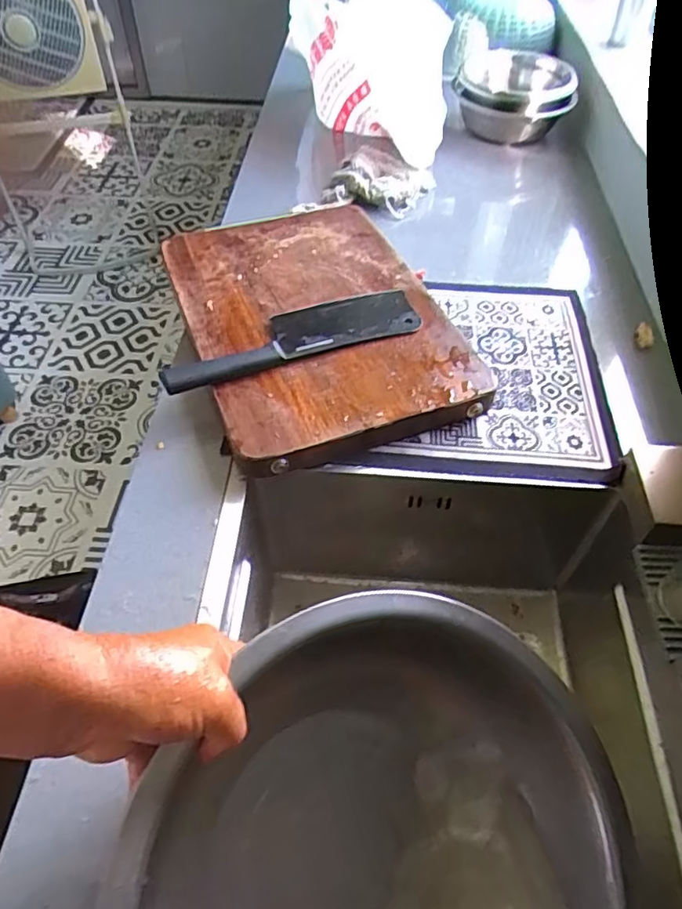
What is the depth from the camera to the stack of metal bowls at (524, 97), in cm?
102.4
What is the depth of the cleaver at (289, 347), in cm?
64.7
